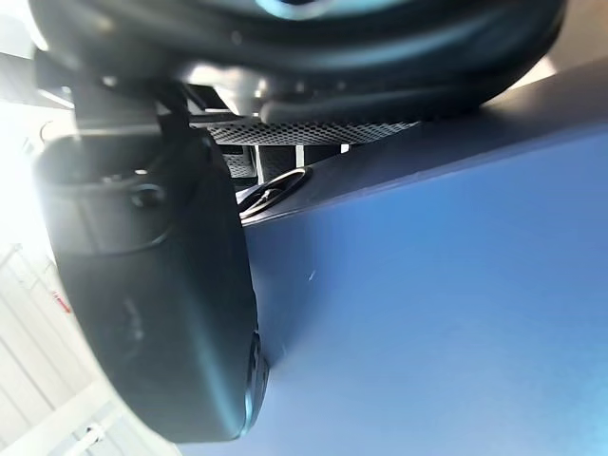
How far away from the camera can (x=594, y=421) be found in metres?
0.069

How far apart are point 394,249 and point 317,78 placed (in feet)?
0.139

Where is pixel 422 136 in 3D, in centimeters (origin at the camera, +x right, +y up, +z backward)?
(2.8, 2.3, -7.2)

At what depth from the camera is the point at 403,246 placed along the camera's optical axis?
70mm

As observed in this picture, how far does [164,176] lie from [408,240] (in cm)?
5.3

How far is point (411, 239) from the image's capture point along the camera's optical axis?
0.068m

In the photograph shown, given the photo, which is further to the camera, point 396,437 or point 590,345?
point 396,437

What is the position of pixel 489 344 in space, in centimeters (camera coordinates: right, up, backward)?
(4.6, -2.9, -7.3)

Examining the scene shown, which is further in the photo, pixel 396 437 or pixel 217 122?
pixel 396 437

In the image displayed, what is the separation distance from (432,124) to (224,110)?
53 millimetres

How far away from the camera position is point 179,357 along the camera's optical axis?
0.198ft

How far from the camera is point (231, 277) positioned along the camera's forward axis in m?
0.066

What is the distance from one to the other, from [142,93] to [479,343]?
0.094 meters

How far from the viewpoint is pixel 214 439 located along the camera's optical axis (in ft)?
0.247

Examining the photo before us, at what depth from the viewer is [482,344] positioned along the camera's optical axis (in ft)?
0.243

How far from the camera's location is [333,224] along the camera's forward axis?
0.215 feet

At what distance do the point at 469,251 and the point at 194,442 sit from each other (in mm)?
82

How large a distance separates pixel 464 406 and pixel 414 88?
8.8 cm

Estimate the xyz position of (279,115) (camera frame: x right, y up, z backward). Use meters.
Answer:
(-0.006, 0.025, -0.062)

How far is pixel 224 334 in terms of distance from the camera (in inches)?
2.57

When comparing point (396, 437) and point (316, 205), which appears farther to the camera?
point (396, 437)
